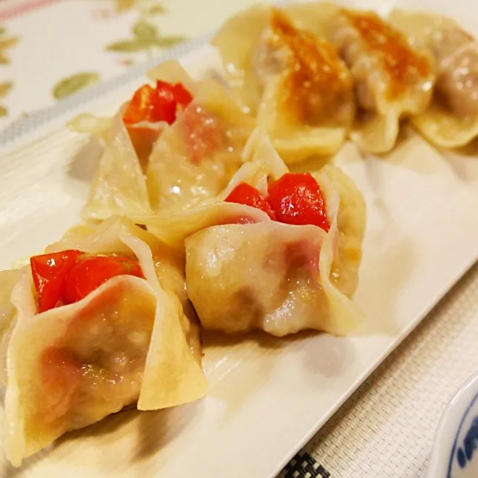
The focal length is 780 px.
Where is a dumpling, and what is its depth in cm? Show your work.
Pixel: (89, 338)
Edges: (6, 396), (165, 288)
Span in pixels = √((165 − 6)² + (396 − 288)²) = 192 px
Physical span ≈ 4.3 cm
Depth = focal length × physical span ÷ span in pixels = 780 × 4.3 ÷ 192 = 17.5 cm
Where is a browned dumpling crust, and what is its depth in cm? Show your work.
Pixel: (382, 75)
Edges: (364, 11), (392, 147)
Span in pixels = √((392 − 364)² + (147 − 11)²) = 139 px
Physical span ≈ 4.5 cm
Depth = focal length × physical span ÷ span in pixels = 780 × 4.5 ÷ 139 = 25.3 cm
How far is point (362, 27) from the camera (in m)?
0.261
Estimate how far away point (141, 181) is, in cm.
22.2
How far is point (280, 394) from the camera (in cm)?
17.6
